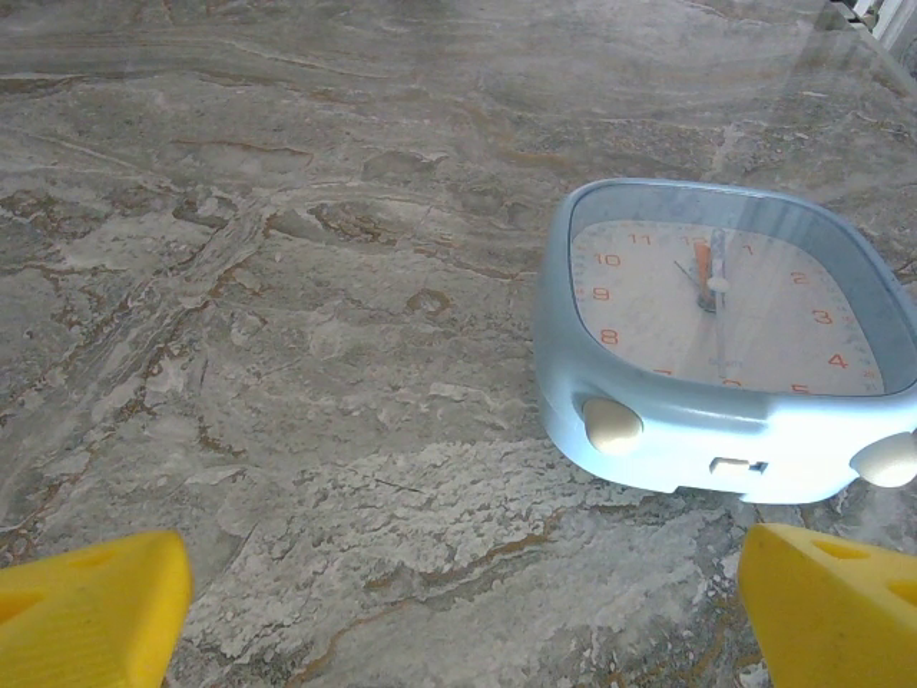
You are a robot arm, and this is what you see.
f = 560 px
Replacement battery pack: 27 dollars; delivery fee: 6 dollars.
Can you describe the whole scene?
A grey and brown surface with a veined, stone-like pattern fills most of the view. On the right, a rounded-square light-blue clock with cream feet lies on its back, showing a pale face with orange numbers. Two yellow gripper fingers reach in from the bottom corners.
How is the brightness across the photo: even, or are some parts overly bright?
It is uneven, with the lower side of the clock looking overly bright.
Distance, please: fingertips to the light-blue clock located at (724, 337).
About 0.086 m straight-line.
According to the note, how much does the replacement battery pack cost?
27 dollars
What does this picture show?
A light-blue alarm clock with orange numerals lies face up on a grey stone-patterned surface, with two yellow gripper fingers at the bottom of the view.
